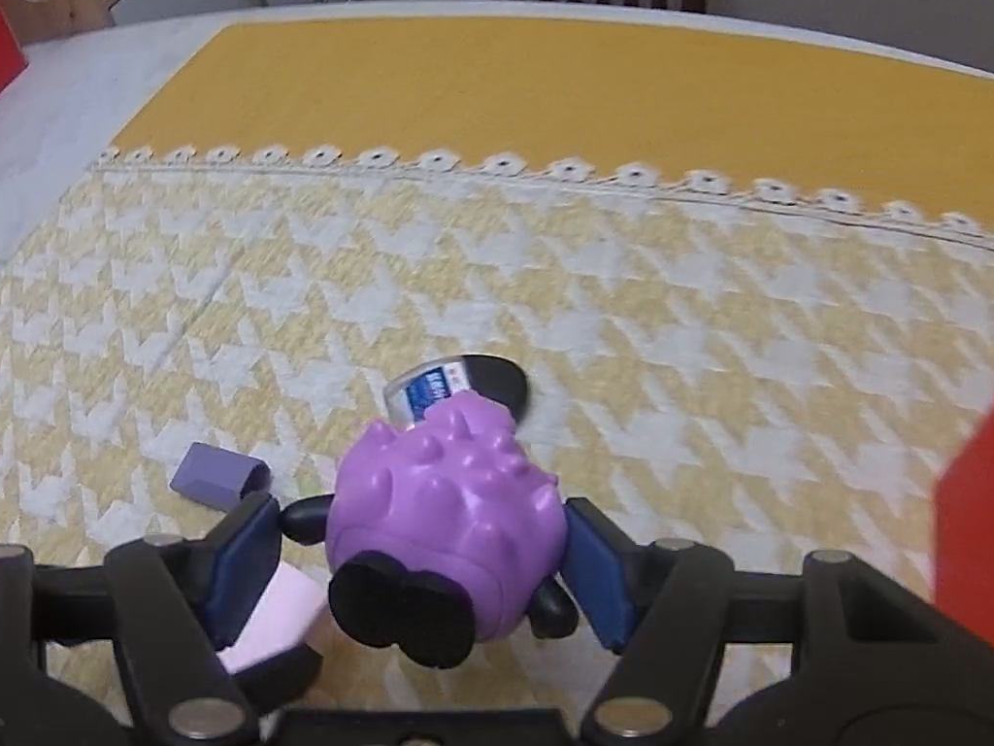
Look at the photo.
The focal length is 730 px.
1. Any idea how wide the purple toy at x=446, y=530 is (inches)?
1.7 inches
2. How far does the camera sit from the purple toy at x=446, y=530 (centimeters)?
12.1 centimeters
